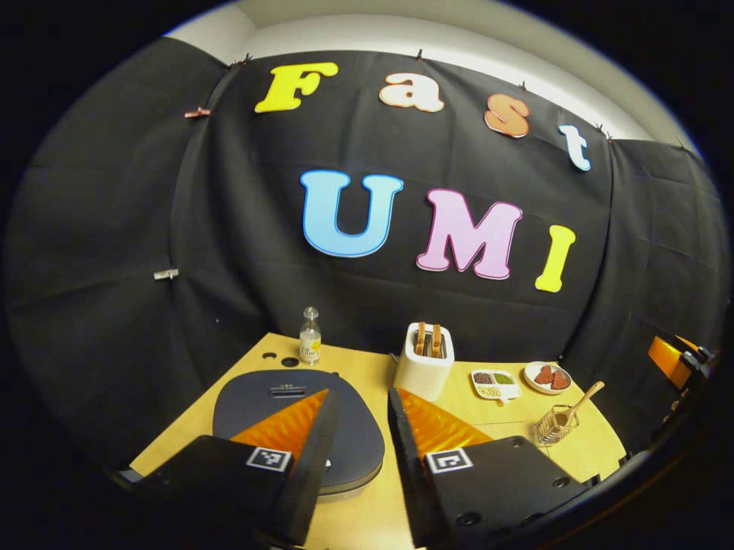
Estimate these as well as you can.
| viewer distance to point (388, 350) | 83.4cm. |
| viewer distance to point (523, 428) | 39.9cm. |
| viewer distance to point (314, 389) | 34.5cm. |
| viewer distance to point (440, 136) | 68.5cm. |
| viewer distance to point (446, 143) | 68.8cm. |
